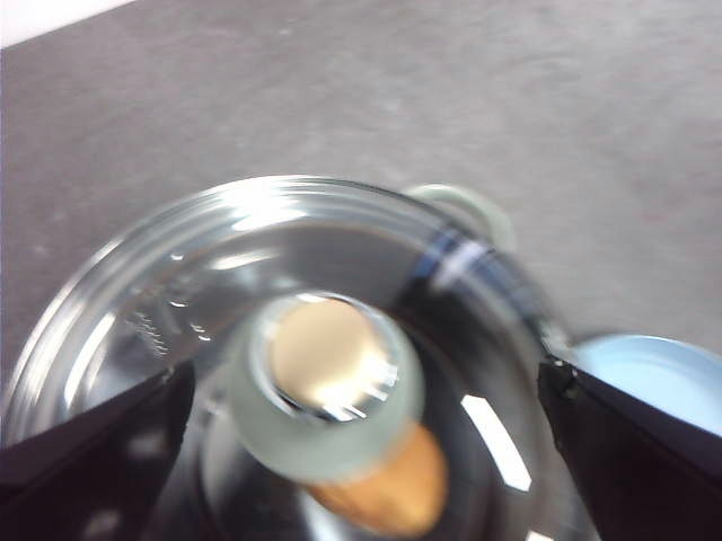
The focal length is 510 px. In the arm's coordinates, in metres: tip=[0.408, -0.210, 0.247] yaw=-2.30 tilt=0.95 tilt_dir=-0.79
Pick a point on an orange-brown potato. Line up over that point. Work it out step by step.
Orange-brown potato: pixel (388, 495)
Spot straight below the gripper: (354, 444)
Offset right in the picture ~ 0.020 m
Offset up in the picture ~ -0.005 m
Picture right, in the arm's axes = (cos(yaw), sin(yaw)) = (cos(-2.30), sin(-2.30)) = (-0.666, -0.746)
Picture up, in the arm's axes = (-sin(yaw), cos(yaw)) = (0.746, -0.666)
Move = offset right * picture right + offset up * picture up = 0.020 * (-0.666, -0.746) + (-0.005) * (0.746, -0.666) = (-0.017, -0.012) m
New position = tip + move = (0.408, -0.210) + (-0.017, -0.012) = (0.391, -0.222) m
Distance to move = sqrt((-0.017)**2 + (-0.012)**2) = 0.021 m
Already lined up (within 0.02 m)? 0.021 >= 0.02, so no
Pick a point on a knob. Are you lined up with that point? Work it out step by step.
Knob: pixel (328, 379)
Spot straight below the gripper: (354, 444)
Offset right in the picture ~ -0.011 m
Offset up in the picture ~ 0.014 m
Picture right, in the arm's axes = (cos(yaw), sin(yaw)) = (cos(-2.30), sin(-2.30)) = (-0.666, -0.746)
Picture up, in the arm's axes = (-sin(yaw), cos(yaw)) = (0.746, -0.666)
Move = offset right * picture right + offset up * picture up = -0.011 * (-0.666, -0.746) + 0.014 * (0.746, -0.666) = (0.018, -0.001) m
New position = tip + move = (0.408, -0.210) + (0.018, -0.001) = (0.426, -0.211) m
Distance to move = sqrt(0.018**2 + (-0.001)**2) = 0.018 m
Lined up (within 0.02 m)? 0.018 < 0.02, so yes
